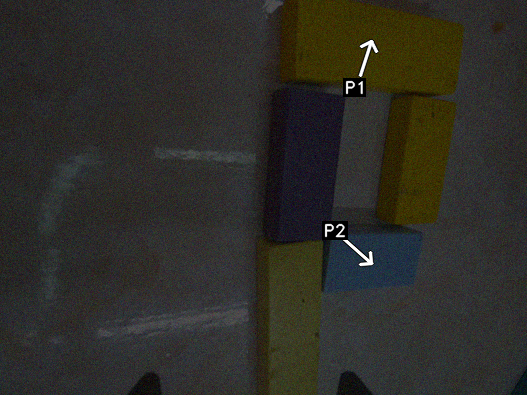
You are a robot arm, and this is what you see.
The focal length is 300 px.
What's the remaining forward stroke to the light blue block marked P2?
About 2.6 in.
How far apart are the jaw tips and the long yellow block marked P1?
About 5.3 in.
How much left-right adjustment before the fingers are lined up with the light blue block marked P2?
2.4 in right.
